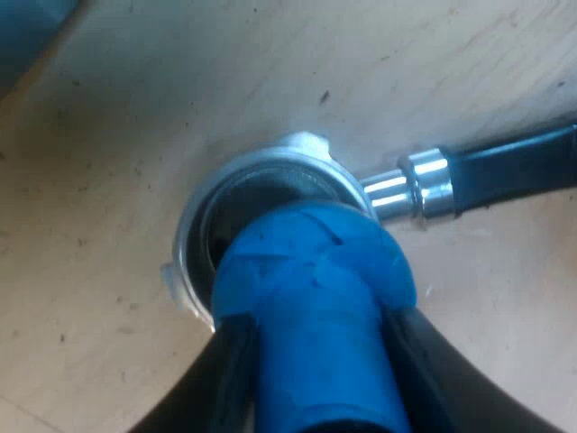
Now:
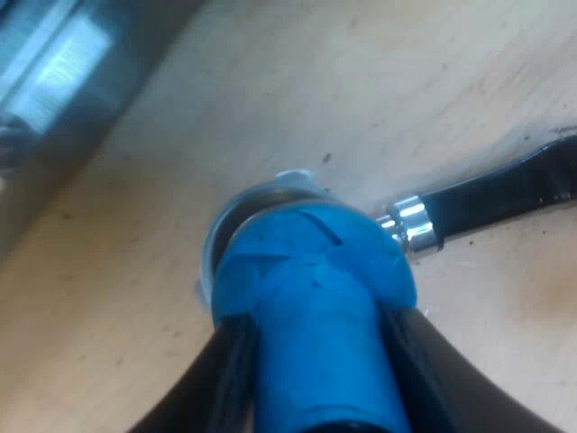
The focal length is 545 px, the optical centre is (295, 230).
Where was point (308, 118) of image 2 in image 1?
[306, 44]
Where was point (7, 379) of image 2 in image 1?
out of view
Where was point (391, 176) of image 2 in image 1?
[402, 123]
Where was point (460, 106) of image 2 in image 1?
[488, 41]
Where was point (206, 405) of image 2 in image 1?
on the gripper
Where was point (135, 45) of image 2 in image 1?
out of view
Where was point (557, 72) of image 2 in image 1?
out of view
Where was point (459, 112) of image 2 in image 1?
[487, 47]
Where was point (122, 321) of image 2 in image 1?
[65, 290]
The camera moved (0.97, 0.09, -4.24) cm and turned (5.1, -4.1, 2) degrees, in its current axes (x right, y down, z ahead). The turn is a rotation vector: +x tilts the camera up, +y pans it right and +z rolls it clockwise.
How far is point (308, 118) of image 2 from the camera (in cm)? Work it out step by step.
Match in image 1: (306, 44)
Lens distortion: small
With the camera's turn undone = (306, 44) rotated by (-5.1, 4.1, -2) degrees = (339, 95)
Disparity in x = 339 - 308 = 31 px
Pixels from centre = 339 - 295 = 44 px
Depth = (focal length · move right - pixels from centre · move ahead) / disparity = (545 · 0.97 - 44 · (-4.24)) / 31 = (528.65 - (-186.56)) / 31 = 715.21 / 31 = 23.1 cm
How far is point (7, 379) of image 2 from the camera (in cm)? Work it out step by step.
Match in image 1: out of view, so can't triangulate
Depth by eye ≈ 22.3 cm
